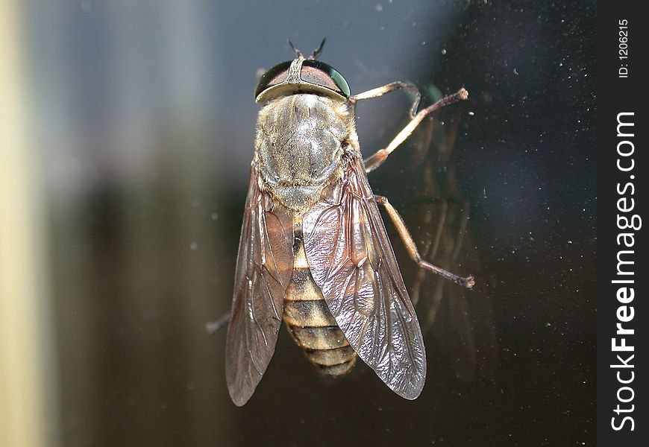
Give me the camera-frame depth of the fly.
0.059 m
